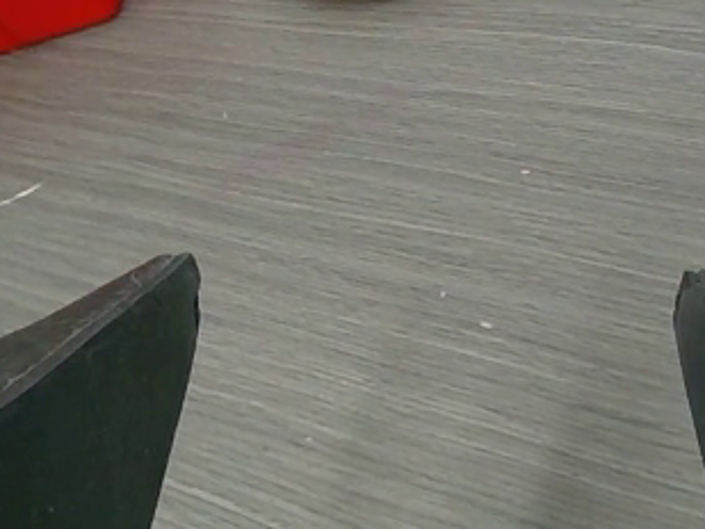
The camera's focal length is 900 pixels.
**Order pixel (x=249, y=507) and pixel (x=108, y=208) by distance to the camera: which is closest?**
Pixel (x=249, y=507), it seems.

**distance pixel (x=676, y=140) and pixel (x=466, y=201)
I need it in centimeters.**
Best guess: 8.3 cm.

**Can you tell how far pixel (x=676, y=140) is from the camera? I need it in centimeters.**
Roughly 31.9 cm from the viewpoint.

**How far from the camera would you say pixel (x=386, y=299) is? I need it in centimeters.**
That's 34.0 cm.

**need distance pixel (x=249, y=507) to pixel (x=523, y=208)
I need it in centimeters.**
They're about 14.5 cm apart.

**What's the depth to pixel (x=523, y=208)? I need it in centimeters.**
Approximately 33.3 cm.

**Any idea how far pixel (x=386, y=299) is from pixel (x=108, y=208)? I need it in centimeters.**
About 15.6 cm.

